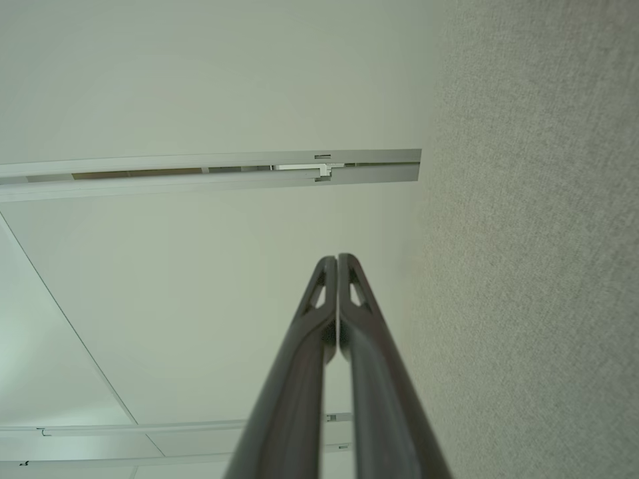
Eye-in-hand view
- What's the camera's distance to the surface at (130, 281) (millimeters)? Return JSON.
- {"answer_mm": 890}
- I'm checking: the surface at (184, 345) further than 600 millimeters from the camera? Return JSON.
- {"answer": true}
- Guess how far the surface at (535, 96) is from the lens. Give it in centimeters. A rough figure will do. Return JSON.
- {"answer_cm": 19}
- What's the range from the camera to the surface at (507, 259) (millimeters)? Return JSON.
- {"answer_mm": 217}
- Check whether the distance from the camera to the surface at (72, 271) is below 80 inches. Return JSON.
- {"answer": true}
